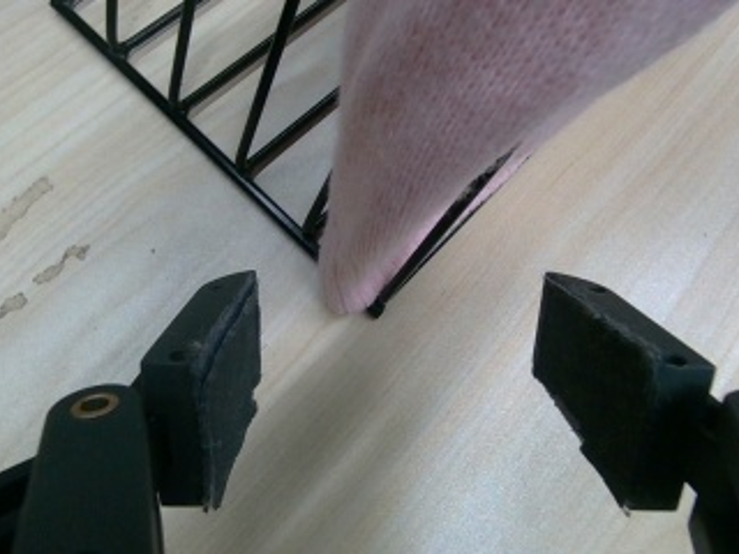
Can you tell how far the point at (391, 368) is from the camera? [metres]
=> 0.159 m
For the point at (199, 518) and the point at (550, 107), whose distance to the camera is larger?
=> The point at (199, 518)
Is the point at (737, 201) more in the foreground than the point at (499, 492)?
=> No
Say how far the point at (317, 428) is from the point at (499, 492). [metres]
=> 0.059 m
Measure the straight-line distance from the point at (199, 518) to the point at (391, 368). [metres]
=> 0.070 m
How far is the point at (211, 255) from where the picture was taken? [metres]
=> 0.161 m
